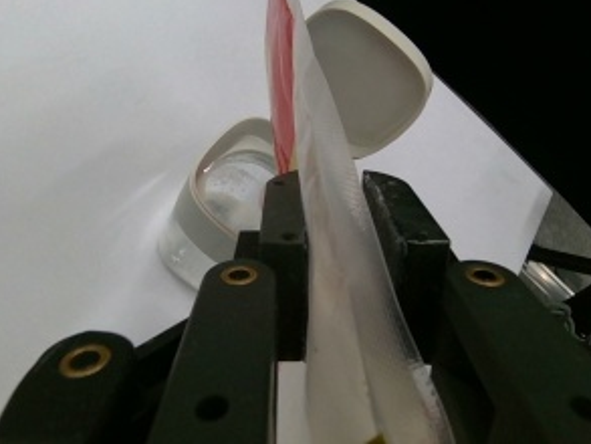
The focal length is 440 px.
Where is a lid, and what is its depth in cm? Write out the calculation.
Location: (372, 61)
Edges: (351, 1), (399, 134)
Span in pixels = sqrt((399 - 351)**2 + (134 - 1)**2) = 141 px
Physical span ~ 6.8 cm
Depth = focal length * physical span / span in pixels = 440 * 6.8 / 141 = 21.2 cm
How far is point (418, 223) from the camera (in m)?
0.086
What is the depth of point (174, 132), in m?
0.337
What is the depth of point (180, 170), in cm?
32.6
